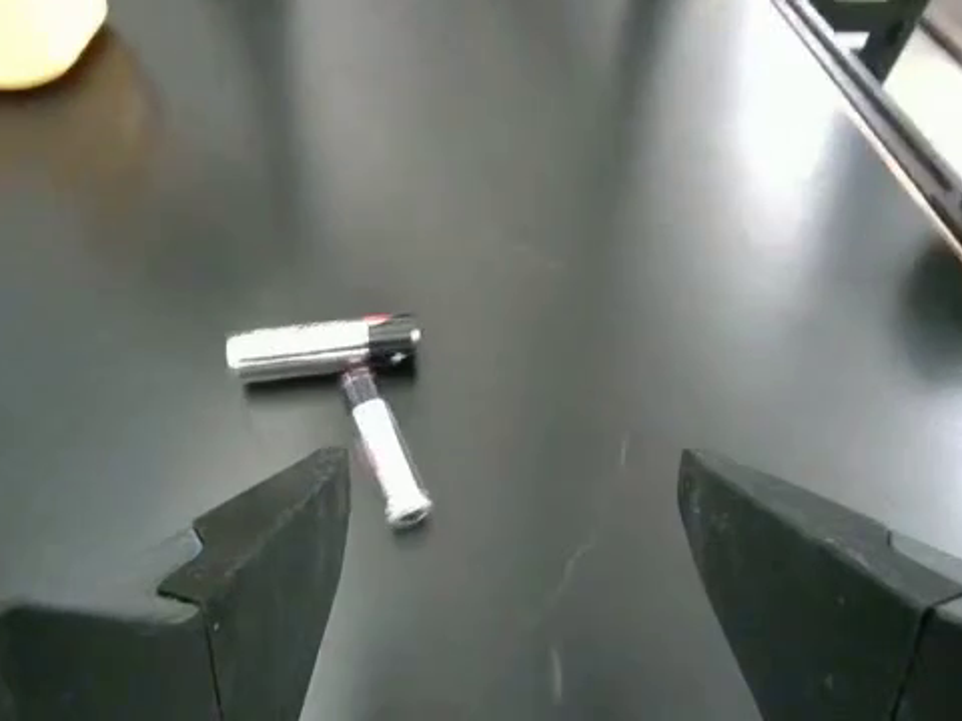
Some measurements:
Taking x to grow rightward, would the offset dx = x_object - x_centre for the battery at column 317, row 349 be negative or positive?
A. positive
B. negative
B
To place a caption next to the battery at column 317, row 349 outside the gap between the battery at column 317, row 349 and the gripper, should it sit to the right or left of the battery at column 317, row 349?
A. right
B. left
B
